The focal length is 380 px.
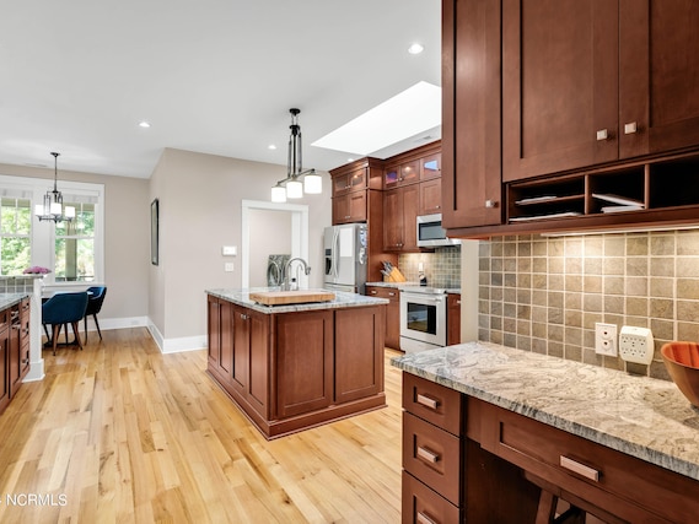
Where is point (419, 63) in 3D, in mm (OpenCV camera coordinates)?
(524, -1485, 2806)

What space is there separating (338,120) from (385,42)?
1434 millimetres

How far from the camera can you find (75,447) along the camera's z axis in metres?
2.48

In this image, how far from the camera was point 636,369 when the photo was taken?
4.12 feet

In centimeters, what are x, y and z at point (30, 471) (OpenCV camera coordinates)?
(-185, 122, 218)

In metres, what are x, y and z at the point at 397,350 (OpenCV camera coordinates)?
(0.63, 1.17, 4.96)

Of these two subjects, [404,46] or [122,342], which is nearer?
[404,46]

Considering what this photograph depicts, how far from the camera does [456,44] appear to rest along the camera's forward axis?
4.97 feet

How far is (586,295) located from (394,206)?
4.00m

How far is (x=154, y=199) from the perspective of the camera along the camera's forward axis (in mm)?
6030

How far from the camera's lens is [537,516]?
1294 millimetres

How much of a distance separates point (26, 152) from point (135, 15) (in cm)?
425

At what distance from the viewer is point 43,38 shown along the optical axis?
248 centimetres

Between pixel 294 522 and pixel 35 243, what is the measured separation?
6.56m

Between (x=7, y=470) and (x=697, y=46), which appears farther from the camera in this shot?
(x=7, y=470)

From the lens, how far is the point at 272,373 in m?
2.57

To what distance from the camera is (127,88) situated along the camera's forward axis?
322 cm

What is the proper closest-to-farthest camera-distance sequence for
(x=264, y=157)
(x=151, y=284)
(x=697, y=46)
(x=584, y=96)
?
(x=697, y=46) → (x=584, y=96) → (x=264, y=157) → (x=151, y=284)

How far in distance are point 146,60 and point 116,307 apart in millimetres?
5147

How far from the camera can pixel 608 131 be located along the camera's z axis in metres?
1.07

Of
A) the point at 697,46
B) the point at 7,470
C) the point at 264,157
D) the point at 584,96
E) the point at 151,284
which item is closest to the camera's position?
the point at 697,46

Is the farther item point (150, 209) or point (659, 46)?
point (150, 209)

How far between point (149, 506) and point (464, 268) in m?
1.97
